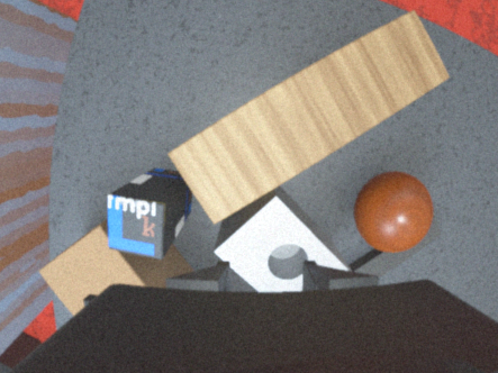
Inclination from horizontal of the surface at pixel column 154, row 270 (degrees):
90
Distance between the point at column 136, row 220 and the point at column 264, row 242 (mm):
82
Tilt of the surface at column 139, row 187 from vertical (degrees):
0
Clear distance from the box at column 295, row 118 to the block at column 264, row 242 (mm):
7
